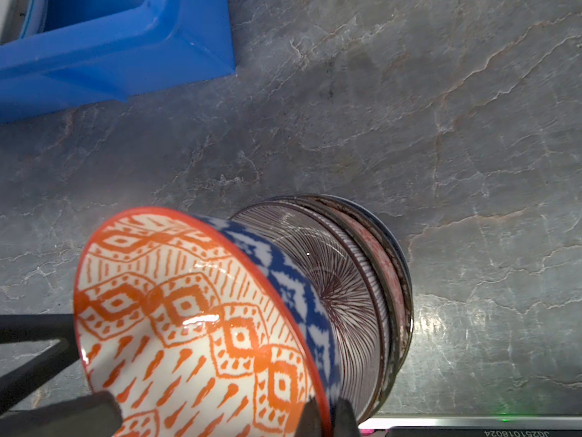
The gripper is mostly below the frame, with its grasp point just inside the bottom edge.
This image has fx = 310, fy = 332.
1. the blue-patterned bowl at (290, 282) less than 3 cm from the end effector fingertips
no
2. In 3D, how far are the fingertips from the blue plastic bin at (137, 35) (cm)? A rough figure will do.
The fingertips are 18 cm from the blue plastic bin at (137, 35).
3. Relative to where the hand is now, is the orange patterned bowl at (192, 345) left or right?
I'm going with left.
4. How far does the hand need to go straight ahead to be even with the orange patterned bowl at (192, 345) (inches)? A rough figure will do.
Something like 2 in.
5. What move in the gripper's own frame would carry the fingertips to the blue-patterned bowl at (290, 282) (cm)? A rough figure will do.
Measured from the fingertips in the gripper's frame, the blue-patterned bowl at (290, 282) lies 1 cm left, 4 cm up and 1 cm forward.
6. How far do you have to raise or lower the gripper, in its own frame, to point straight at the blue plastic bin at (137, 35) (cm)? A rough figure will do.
The up/down offset of the blue plastic bin at (137, 35) from the tool axis, in gripper coordinates, is 10 cm up.
